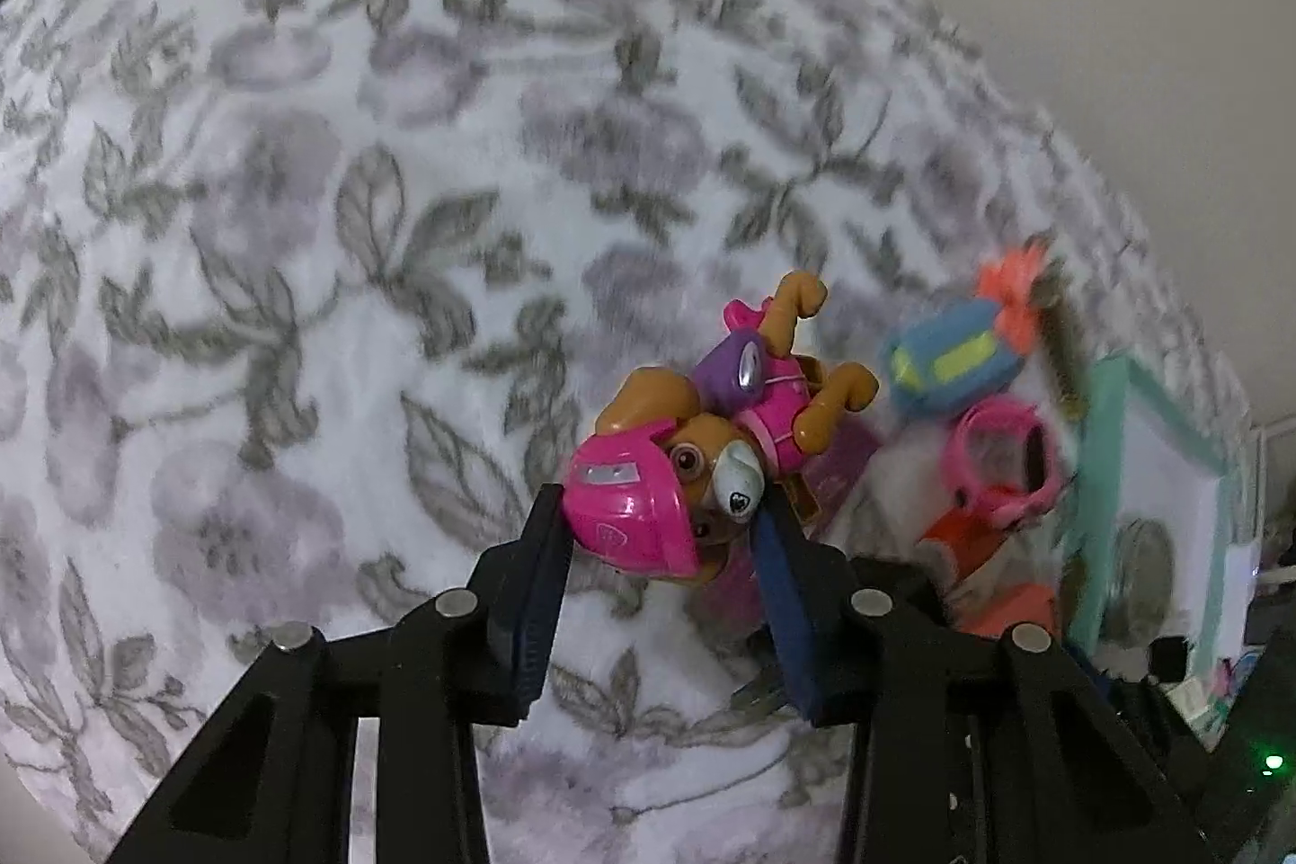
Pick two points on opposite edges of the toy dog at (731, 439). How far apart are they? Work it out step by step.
Real span: about 3.5 cm
Endpoints: (650, 367), (776, 479)
Span in the image = sqrt((776 - 650)^2 + (479 - 367)^2) = 169 px
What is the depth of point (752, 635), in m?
0.162
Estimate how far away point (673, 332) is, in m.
0.183
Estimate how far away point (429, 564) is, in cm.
14.2
